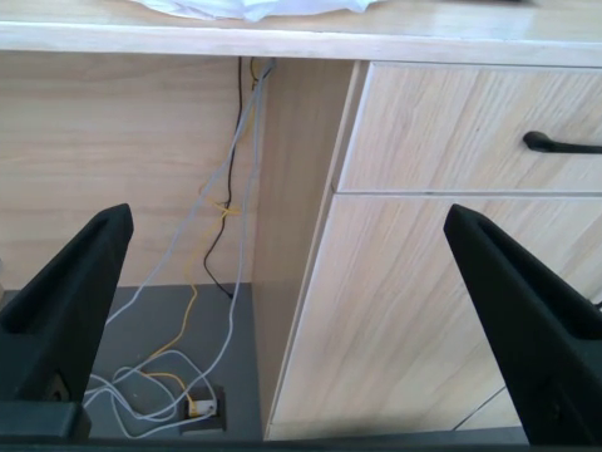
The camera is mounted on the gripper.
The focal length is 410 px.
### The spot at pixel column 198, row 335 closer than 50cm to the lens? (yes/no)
No

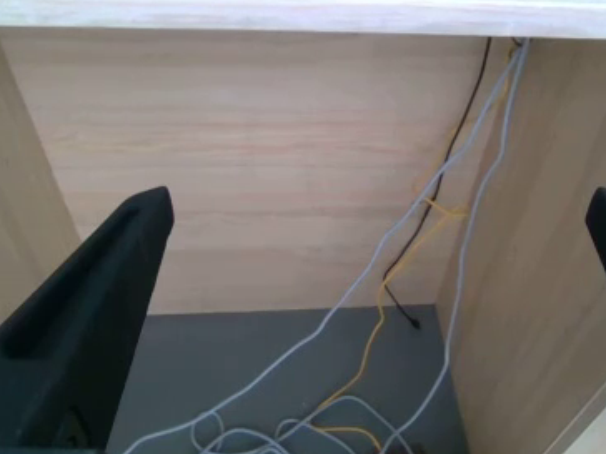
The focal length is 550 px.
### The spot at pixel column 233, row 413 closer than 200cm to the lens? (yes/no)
Yes

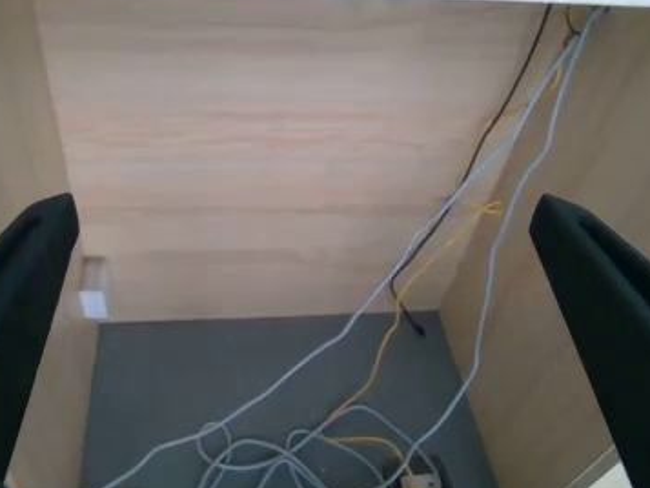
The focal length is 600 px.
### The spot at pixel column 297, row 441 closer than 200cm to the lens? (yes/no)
Yes

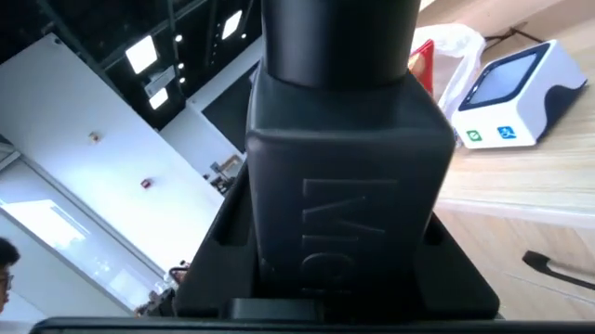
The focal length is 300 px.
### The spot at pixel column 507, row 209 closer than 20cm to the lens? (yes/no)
No

